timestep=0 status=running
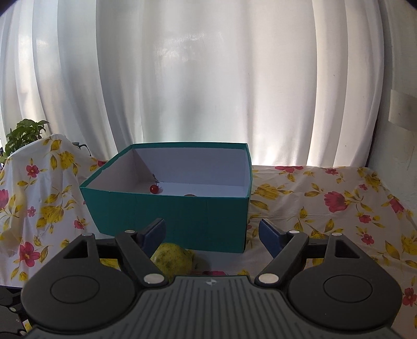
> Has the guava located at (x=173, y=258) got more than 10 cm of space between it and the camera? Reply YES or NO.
YES.
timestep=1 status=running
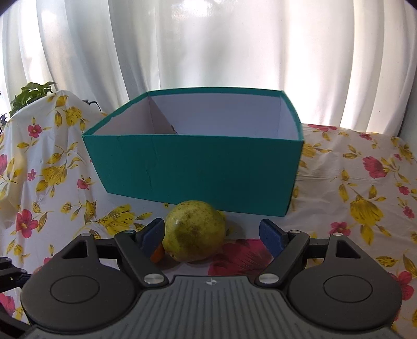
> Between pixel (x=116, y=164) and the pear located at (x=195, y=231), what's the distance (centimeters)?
14.9
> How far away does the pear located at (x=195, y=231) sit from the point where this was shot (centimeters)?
17.1
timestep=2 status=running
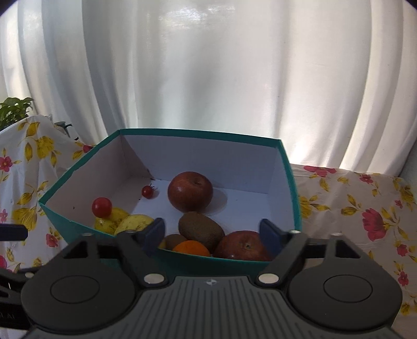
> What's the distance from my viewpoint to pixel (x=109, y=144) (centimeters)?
30.4
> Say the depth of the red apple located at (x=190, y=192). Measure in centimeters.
27.5
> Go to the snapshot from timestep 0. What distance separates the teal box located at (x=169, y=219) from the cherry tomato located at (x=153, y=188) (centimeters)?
18.8
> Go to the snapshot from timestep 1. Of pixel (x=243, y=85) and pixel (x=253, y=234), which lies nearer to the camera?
pixel (x=253, y=234)
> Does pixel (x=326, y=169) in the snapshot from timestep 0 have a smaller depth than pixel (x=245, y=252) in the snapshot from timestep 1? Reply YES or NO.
NO.
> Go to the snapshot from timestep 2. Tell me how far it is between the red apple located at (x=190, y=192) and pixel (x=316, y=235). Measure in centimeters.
20.3
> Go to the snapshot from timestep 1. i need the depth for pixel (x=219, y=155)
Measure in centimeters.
19.7
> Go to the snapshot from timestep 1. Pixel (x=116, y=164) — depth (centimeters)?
24.1
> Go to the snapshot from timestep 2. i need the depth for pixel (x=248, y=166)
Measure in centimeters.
31.3
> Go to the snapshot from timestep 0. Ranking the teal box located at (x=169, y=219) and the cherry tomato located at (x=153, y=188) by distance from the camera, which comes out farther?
cherry tomato
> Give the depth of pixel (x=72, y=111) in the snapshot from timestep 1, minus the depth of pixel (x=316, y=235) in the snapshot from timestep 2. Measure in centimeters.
14.2
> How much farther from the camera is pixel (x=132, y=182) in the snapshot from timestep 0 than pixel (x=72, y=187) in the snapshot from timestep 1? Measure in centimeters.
17.2
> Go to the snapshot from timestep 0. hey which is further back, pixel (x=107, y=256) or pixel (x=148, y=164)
pixel (x=148, y=164)
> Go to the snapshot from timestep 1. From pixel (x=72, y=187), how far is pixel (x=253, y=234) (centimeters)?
32.2
